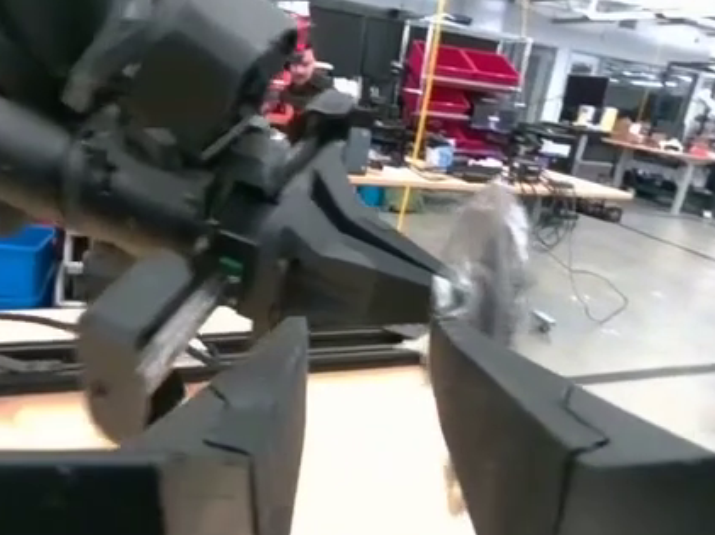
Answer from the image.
Question: Work out how far the disc @ (x=498, y=267) is from the camera's viewpoint. Round it.
Answer: ~6 inches

Question: Operator check: the disc @ (x=498, y=267) left or right of TCP?
Answer: Right

